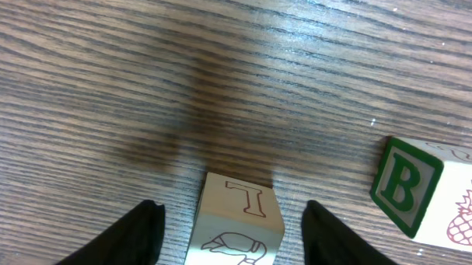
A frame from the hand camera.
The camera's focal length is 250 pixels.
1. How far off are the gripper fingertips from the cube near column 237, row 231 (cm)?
about 1.2 centimeters
